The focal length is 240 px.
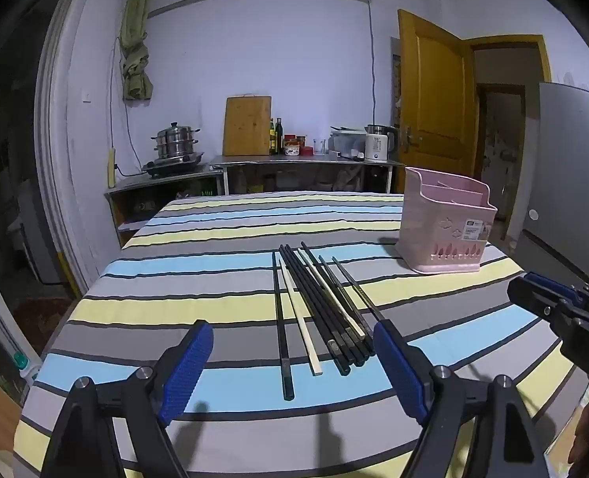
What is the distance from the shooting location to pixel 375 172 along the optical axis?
1.750 m

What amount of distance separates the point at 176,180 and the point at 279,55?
46.10 inches

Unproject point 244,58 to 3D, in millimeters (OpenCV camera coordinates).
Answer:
(-352, -1312, 1360)

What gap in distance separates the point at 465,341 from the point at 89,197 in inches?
60.08

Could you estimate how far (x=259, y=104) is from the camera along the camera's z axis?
1.484m

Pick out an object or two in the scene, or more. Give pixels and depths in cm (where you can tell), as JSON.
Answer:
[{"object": "steel counter", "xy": [271, 159], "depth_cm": 138.8}, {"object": "striped tablecloth", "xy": [179, 265], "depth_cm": 33.1}, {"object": "steamer pot", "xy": [175, 143], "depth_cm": 123.7}, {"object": "cutting board", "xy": [247, 125], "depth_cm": 152.5}, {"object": "grey fridge", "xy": [569, 171]}, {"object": "kettle", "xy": [378, 143], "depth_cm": 132.9}]

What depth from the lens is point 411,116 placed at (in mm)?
1378

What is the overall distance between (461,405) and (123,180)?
174.2 centimetres

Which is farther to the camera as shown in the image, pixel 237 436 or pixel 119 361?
pixel 119 361

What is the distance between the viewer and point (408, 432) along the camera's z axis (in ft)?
0.393

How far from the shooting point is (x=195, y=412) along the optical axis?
0.455 ft

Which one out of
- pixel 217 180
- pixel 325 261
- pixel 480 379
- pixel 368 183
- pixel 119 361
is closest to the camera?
pixel 480 379

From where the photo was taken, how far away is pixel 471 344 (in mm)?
186

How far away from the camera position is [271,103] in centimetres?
149.8

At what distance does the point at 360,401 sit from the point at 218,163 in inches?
52.02

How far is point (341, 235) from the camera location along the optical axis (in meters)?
0.428

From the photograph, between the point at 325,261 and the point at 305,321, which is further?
the point at 325,261

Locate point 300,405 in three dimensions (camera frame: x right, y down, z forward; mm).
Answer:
(4, 126, 151)
